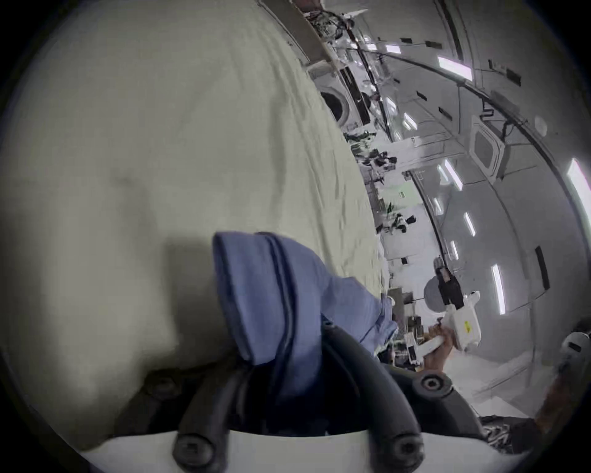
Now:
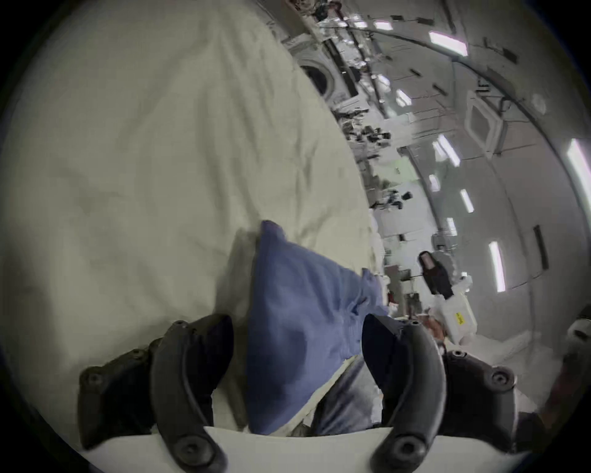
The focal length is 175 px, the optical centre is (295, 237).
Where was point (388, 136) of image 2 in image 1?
[394, 160]
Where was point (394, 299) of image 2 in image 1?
[397, 320]
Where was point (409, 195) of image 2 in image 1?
[413, 218]
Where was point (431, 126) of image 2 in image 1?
[436, 150]
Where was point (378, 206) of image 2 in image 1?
[383, 229]
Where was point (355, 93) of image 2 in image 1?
[368, 121]
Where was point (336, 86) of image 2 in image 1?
[350, 114]
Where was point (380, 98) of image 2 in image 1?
[387, 121]
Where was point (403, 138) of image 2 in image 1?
[408, 162]
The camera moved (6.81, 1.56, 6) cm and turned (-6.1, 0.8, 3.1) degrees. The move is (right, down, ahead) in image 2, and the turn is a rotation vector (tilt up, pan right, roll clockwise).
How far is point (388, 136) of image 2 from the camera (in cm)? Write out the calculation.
In image 1: (394, 160)
Lens distortion: too large to triangulate
Depth by eye ≈ 360.4 cm
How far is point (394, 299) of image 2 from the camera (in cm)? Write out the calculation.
In image 1: (397, 320)
Lens distortion: too large to triangulate
Depth by eye ≈ 305.3 cm
